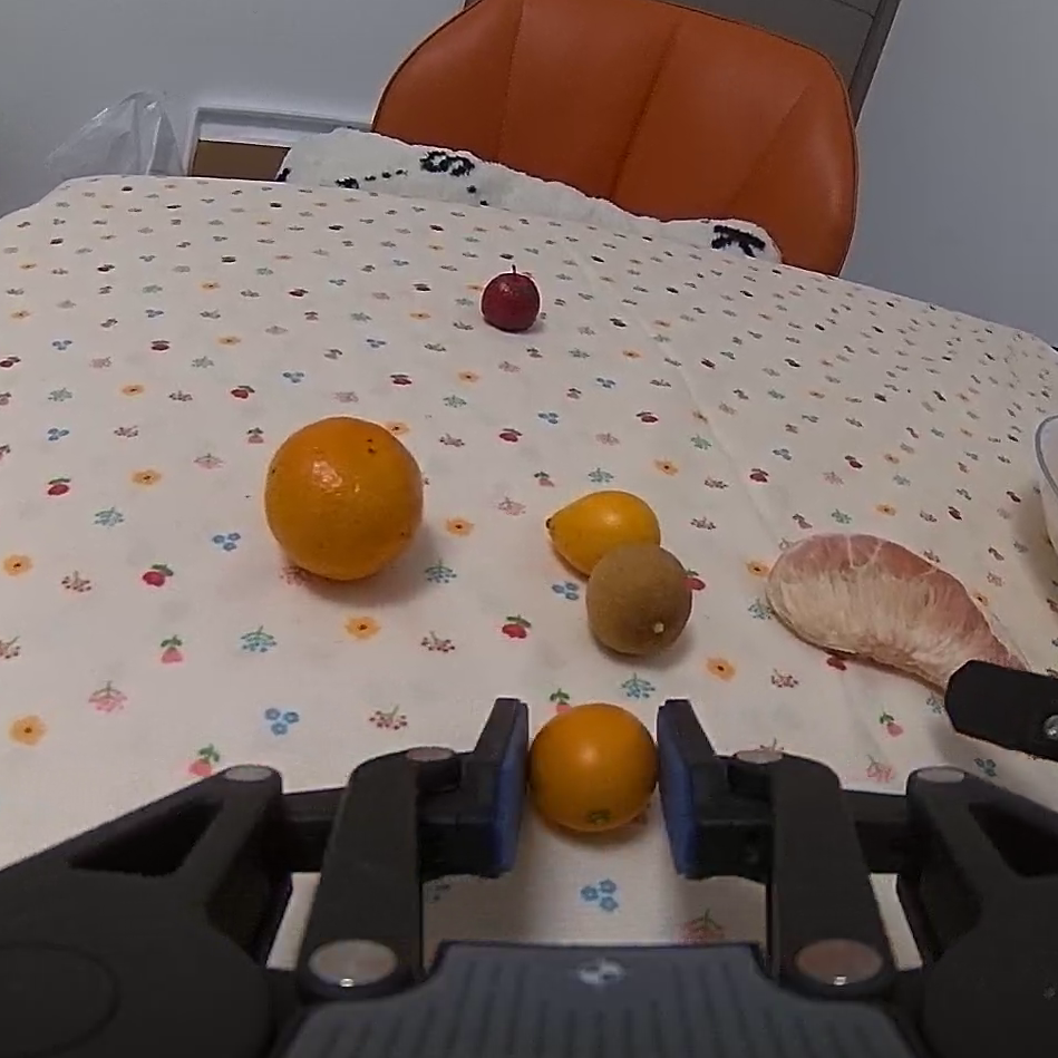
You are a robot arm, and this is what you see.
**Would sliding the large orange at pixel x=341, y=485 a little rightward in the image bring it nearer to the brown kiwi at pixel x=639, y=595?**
Yes

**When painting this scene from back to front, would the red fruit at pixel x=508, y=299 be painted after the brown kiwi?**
No

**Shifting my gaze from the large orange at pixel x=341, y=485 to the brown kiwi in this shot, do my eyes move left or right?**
Right

